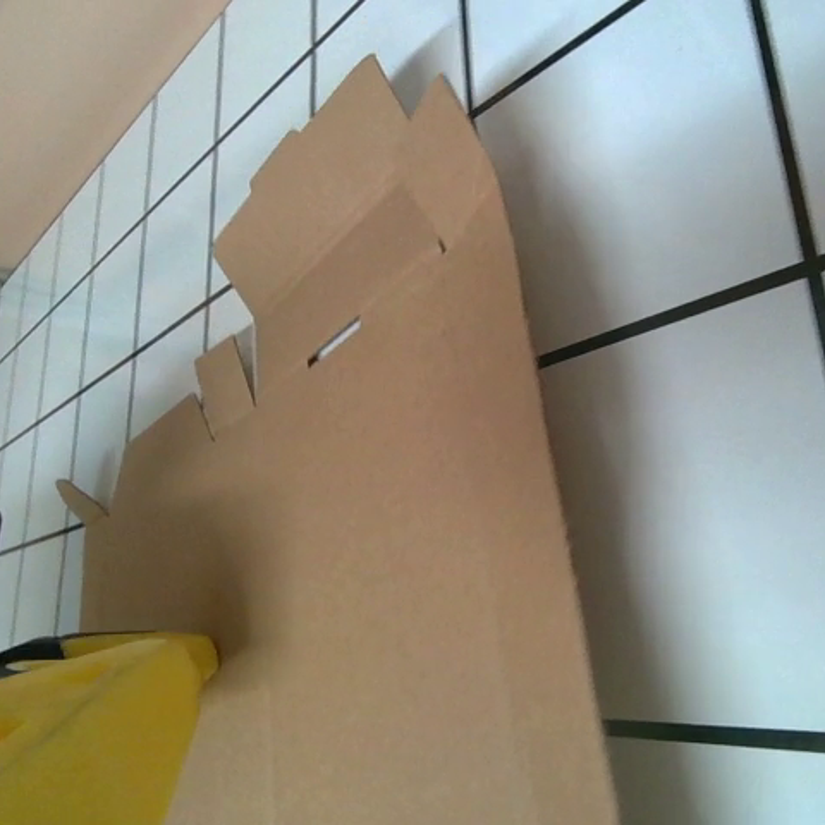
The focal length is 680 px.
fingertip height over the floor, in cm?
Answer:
Approximately 7.9 centimetres
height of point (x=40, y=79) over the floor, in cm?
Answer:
Approximately 5.2 centimetres
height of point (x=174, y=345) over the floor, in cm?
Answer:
Approximately 0.0 centimetres
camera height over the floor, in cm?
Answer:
Approximately 15.4 centimetres
